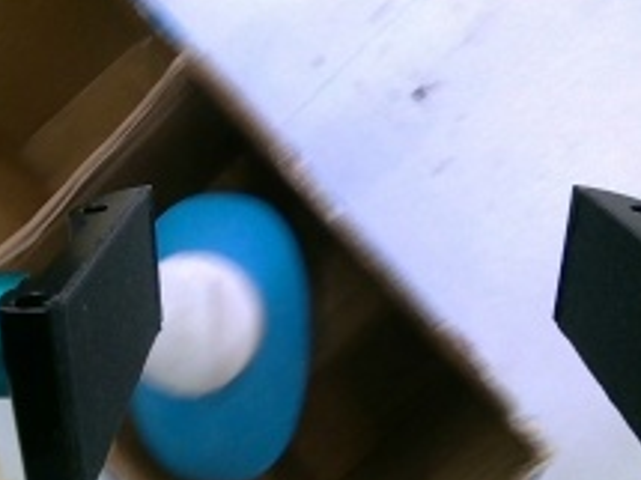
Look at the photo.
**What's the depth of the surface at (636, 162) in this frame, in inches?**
13.4 in

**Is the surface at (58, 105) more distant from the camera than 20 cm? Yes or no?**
Yes

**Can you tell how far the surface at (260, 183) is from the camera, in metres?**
0.343 m

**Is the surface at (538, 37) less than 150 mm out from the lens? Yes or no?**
No

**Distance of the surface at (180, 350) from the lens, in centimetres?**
21.9 cm

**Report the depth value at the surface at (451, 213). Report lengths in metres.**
0.342 m

